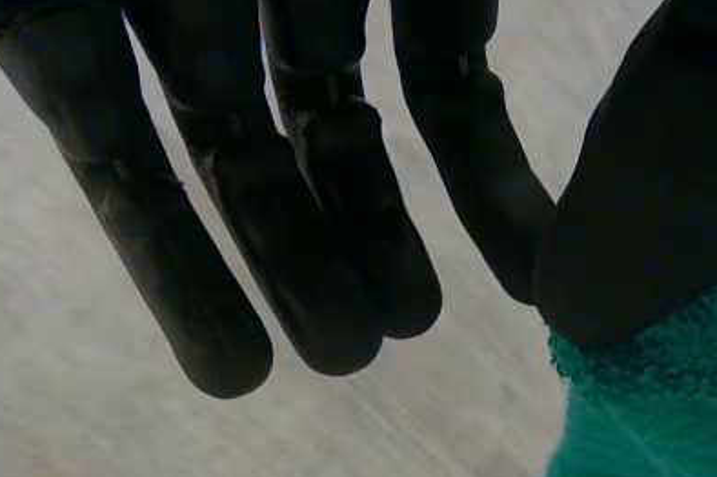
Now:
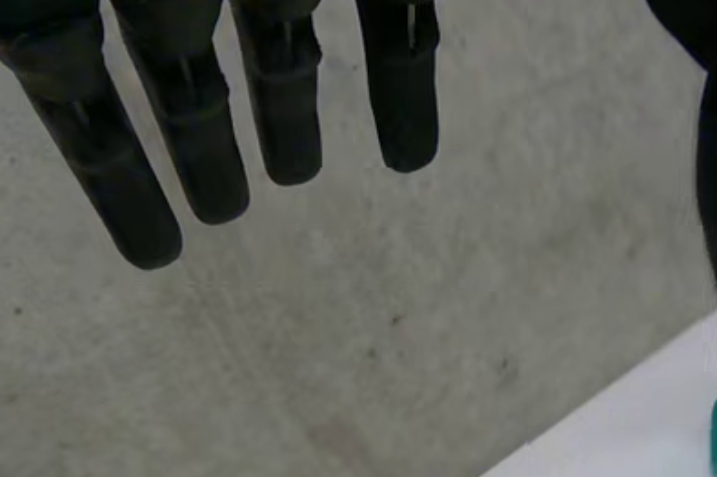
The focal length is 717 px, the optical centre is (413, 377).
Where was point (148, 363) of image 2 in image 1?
[332, 458]
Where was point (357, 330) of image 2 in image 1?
[487, 372]
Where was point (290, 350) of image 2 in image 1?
[439, 408]
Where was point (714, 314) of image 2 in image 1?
out of view
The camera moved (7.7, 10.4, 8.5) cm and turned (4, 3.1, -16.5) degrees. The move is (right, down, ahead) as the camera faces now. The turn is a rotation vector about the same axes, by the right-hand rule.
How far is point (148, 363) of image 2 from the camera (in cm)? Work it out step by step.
In image 1: (332, 458)
Lens distortion: small
With the camera's turn undone = (332, 458) rotated by (-4, -3.1, 16.5) degrees = (265, 477)
Disparity in x = 265 − 148 = 117 px
Pixels from centre = 265 − 413 = -148 px
Depth = (focal length × move right − pixels from centre × move ahead) / disparity = (717 × 7.7 − (-148) × 8.5) / 117 = (5520.9 − (-1258)) / 117 = 6778.9 / 117 = 57.9 cm
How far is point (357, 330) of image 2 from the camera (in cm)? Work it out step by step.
In image 1: (487, 372)
Lens distortion: small
With the camera's turn undone = (487, 372) rotated by (-4, -3.1, 16.5) degrees = (440, 437)
Disparity in y = 437 − 330 = 107 px
Pixels from centre = 437 − 377 = 60 px
Depth = (focal length × move down − pixels from centre × move ahead) / disparity = (717 × 10.4 − 60 × 8.5) / 107 = (7456.8 − 510) / 107 = 6946.8 / 107 = 64.9 cm
